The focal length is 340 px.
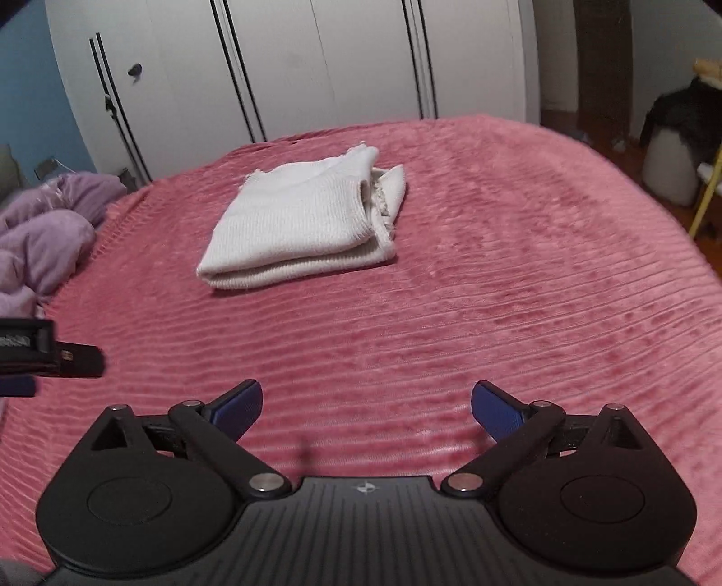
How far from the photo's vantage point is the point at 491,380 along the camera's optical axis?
0.645ft

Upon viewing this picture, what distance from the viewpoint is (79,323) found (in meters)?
0.376

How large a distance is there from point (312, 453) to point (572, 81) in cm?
352.8

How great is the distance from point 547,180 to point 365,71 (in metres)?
1.169

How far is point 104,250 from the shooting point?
552 mm

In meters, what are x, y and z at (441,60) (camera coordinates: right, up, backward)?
(0.312, 1.000, -1.085)

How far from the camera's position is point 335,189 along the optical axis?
1.103ft

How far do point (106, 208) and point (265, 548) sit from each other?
106.9 centimetres

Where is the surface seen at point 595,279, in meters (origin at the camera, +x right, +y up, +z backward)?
(0.191, 0.021, -0.231)

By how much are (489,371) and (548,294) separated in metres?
0.088

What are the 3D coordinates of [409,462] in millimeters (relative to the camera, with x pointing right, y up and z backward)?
(24, -87, -171)

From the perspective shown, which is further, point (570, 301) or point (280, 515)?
point (570, 301)

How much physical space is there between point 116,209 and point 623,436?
97.8 cm

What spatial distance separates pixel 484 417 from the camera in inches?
4.65

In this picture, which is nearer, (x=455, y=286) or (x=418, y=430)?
(x=418, y=430)

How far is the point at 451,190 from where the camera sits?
0.384 m

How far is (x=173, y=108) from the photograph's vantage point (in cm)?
127.2

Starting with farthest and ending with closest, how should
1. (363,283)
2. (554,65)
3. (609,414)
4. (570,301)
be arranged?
(554,65), (363,283), (570,301), (609,414)

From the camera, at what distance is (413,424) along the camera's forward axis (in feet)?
0.615

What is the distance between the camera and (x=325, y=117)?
4.351 ft

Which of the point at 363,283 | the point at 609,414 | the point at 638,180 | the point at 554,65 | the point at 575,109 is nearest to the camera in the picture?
the point at 609,414

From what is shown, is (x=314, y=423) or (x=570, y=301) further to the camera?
(x=570, y=301)

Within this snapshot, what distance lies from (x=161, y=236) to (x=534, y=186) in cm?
57.6
